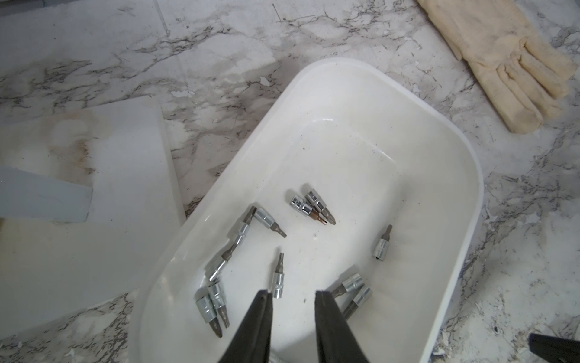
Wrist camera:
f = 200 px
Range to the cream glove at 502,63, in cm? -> 25.4 centimetres.
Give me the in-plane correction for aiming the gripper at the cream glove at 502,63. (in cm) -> Right 26.3 centimetres, then up 10.2 centimetres.
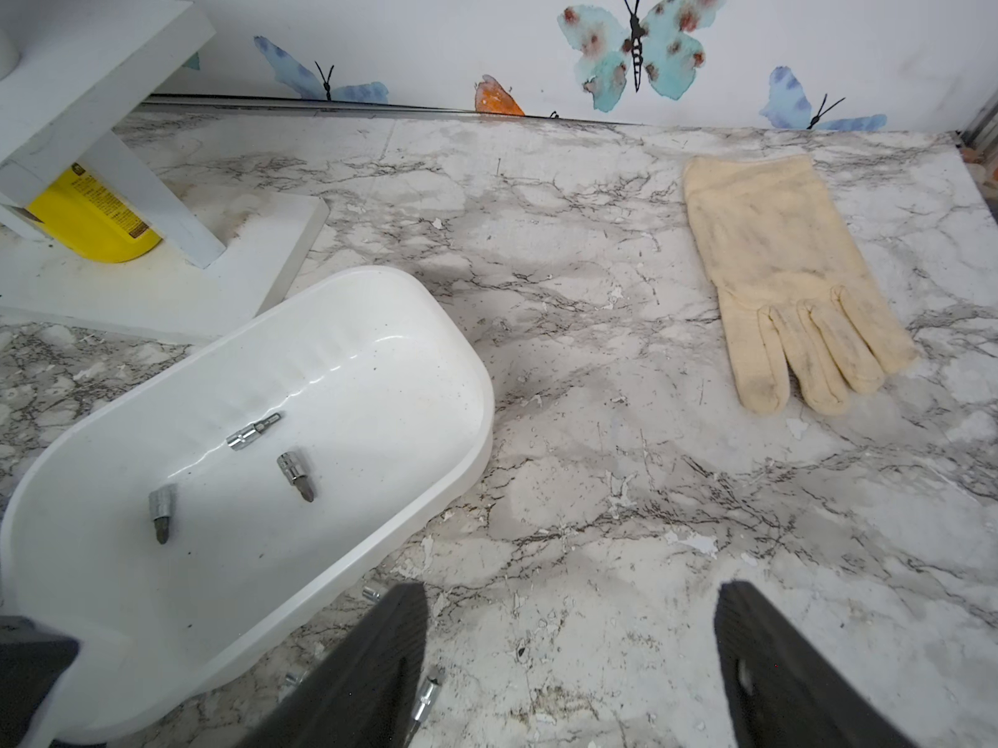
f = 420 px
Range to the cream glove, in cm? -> 33.9 centimetres.
